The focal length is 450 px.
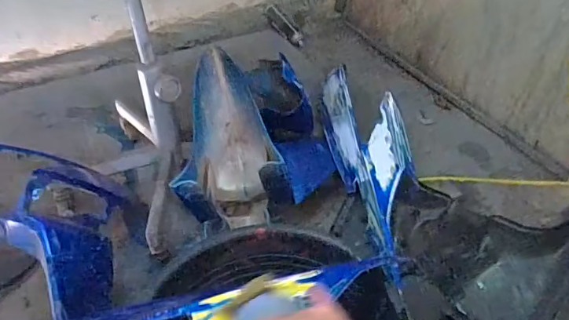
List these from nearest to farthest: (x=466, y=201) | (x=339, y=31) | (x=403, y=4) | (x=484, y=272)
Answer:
(x=484, y=272)
(x=466, y=201)
(x=403, y=4)
(x=339, y=31)

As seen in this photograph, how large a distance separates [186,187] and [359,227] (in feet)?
1.125

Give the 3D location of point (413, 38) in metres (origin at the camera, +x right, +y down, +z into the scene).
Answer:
(0.407, -0.382, 1.417)

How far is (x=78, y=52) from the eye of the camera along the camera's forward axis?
1655 millimetres

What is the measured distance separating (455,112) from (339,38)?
0.639 meters

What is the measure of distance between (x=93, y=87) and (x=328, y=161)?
3.131 ft

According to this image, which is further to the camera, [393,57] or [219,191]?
[393,57]

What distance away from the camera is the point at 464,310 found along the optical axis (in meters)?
0.760

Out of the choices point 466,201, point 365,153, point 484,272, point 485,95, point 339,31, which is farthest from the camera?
point 339,31

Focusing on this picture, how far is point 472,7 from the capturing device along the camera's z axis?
3.945ft

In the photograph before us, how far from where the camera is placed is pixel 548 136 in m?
1.062

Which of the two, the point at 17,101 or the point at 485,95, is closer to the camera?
the point at 485,95

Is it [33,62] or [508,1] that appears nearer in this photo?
[508,1]

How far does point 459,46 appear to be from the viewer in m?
1.266

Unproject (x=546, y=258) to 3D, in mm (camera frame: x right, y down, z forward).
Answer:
(449, 169, 771)

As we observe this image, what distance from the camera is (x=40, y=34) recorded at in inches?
61.83

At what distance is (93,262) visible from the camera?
0.697m

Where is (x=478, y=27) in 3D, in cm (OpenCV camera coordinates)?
(51.8, -35.4, 120.3)

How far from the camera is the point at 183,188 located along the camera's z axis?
822mm

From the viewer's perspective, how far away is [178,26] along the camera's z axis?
5.526 feet

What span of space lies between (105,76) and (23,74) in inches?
10.48

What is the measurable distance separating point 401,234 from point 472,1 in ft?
2.331

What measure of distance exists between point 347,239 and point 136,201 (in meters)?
0.484
